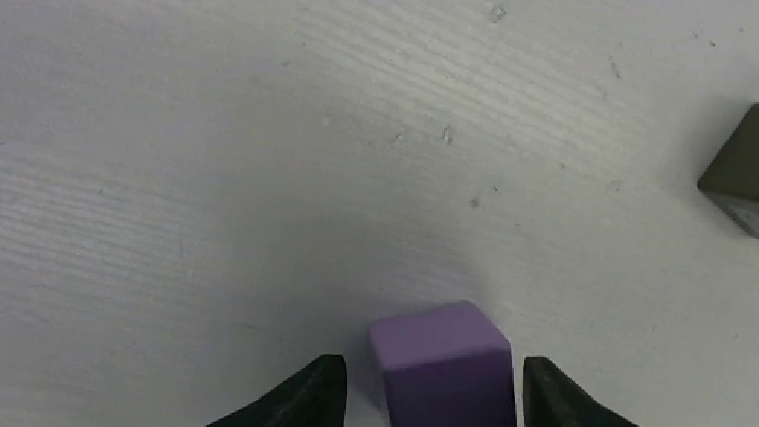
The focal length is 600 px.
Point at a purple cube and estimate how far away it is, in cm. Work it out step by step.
Location: (439, 371)
Endpoints: (386, 399), (512, 370)
Span in the image = √((512 − 386)² + (399 − 370)²) = 129 px
True span ≈ 2.8 cm
Distance from the camera = focal length × true span ÷ span in the image = 600 × 2.8 ÷ 129 = 13.0 cm
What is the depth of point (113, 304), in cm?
13.7
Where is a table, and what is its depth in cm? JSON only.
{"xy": [192, 112], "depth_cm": 12.9}
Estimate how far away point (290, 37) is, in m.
0.13
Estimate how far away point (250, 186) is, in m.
0.14
